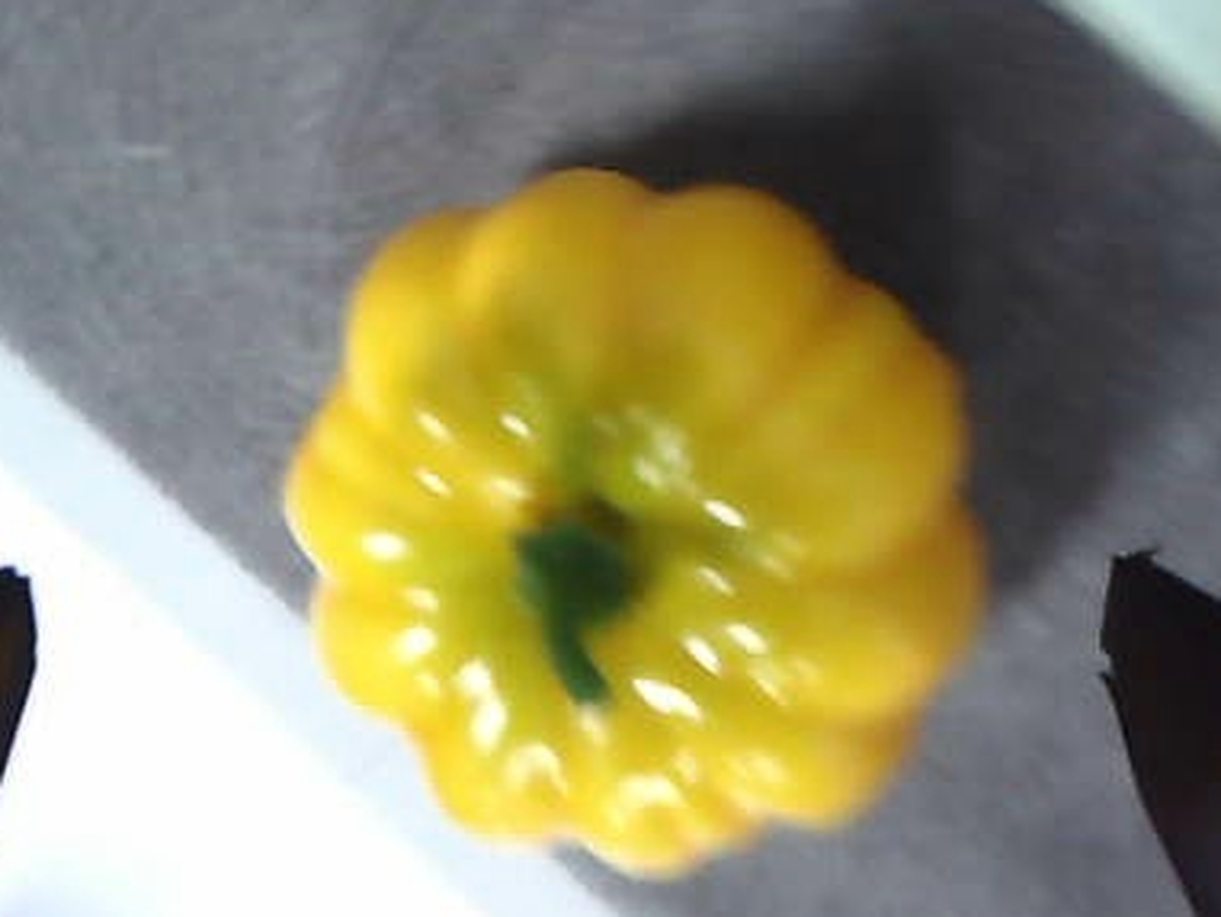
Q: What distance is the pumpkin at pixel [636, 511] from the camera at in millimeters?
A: About 153 millimetres.
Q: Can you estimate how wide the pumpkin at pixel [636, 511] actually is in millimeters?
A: About 77 millimetres.
